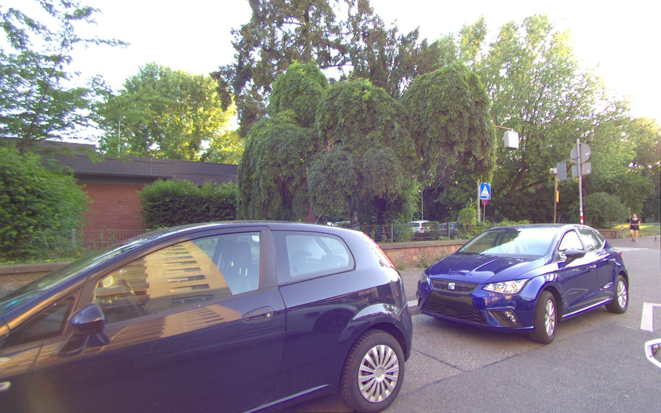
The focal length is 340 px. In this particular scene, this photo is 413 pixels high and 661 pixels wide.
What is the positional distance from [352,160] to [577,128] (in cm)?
2337

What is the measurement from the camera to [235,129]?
15824mm

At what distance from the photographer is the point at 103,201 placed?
14.5 metres

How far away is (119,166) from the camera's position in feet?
46.5

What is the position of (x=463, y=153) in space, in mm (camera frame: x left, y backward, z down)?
(-4010, -10428, -1649)

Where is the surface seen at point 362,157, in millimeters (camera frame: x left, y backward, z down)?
(-802, -9223, -1341)

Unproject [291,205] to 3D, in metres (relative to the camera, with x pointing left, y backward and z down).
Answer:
(1.23, -9.98, -0.10)

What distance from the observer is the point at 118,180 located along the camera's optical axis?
49.1ft

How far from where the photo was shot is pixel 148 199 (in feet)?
42.5

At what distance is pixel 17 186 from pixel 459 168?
1225 inches

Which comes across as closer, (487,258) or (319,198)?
(487,258)

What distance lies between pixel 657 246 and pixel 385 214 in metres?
15.2

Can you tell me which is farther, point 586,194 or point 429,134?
point 586,194

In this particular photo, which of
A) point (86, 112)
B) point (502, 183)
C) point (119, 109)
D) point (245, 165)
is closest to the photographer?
point (86, 112)

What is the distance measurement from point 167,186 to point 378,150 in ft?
28.7

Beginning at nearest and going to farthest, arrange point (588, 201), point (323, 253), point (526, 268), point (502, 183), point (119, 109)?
point (323, 253)
point (526, 268)
point (119, 109)
point (588, 201)
point (502, 183)

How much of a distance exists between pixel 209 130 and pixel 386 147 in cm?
4045

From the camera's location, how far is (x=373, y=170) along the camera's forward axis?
8.76 metres

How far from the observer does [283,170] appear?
981cm

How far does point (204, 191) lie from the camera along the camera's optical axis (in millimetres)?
13808

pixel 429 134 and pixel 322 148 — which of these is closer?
pixel 429 134

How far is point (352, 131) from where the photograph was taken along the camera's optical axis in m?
9.43

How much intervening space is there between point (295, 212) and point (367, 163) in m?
2.48
